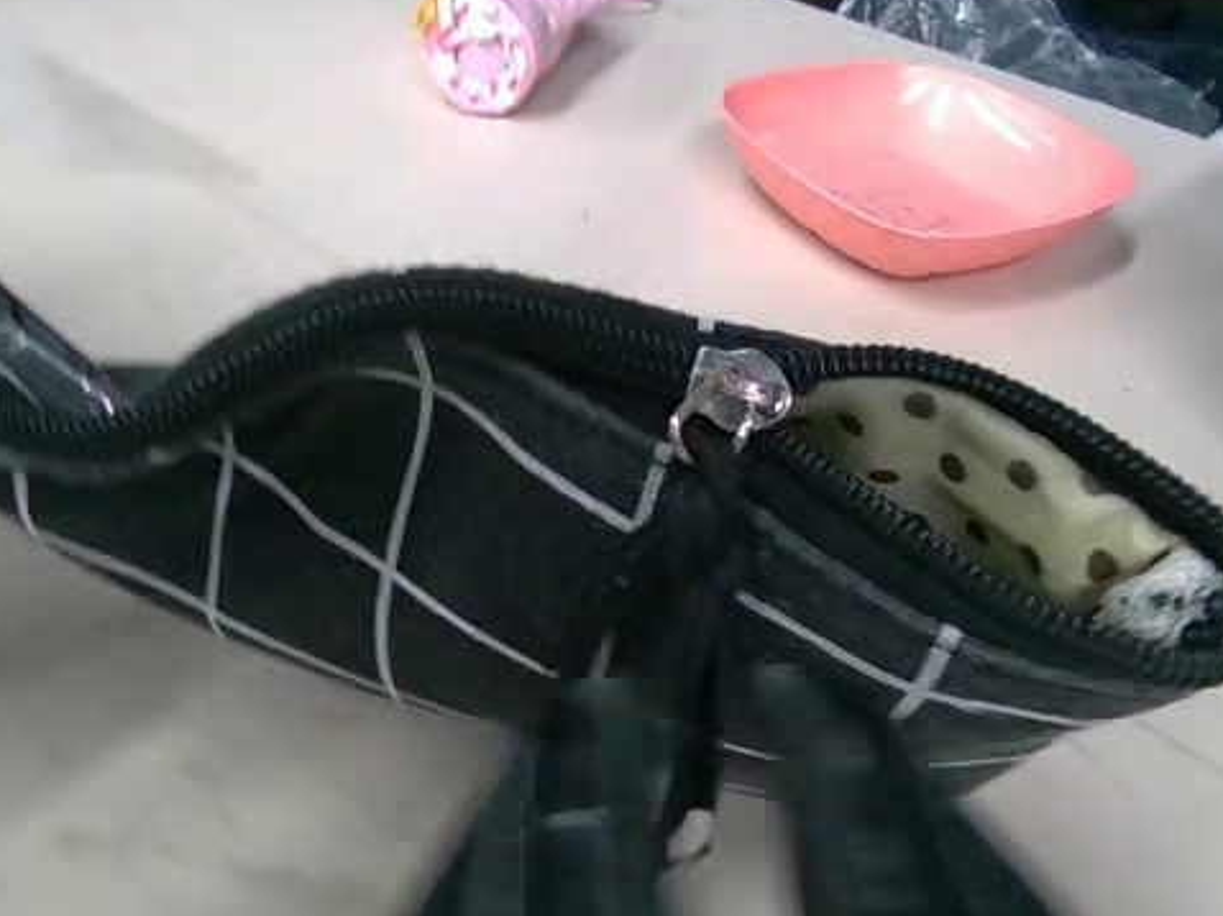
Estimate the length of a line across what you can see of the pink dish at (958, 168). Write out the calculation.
Actual size ≈ 14.4 cm
Edge pixels: (748, 168), (1132, 168)
Apparent size = 1132 − 748 = 384 px
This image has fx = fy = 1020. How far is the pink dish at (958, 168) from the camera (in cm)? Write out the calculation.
Distance from the camera = focal length × actual size / apparent size = 1020 × 14.4 / 384 = 38.2 cm
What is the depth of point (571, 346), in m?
0.106
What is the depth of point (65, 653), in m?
0.225
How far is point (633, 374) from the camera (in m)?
0.106
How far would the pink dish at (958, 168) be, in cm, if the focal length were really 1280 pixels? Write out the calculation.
Distance from the camera = focal length × actual size / apparent size = 1280 × 14.4 / 384 = 48.0 cm
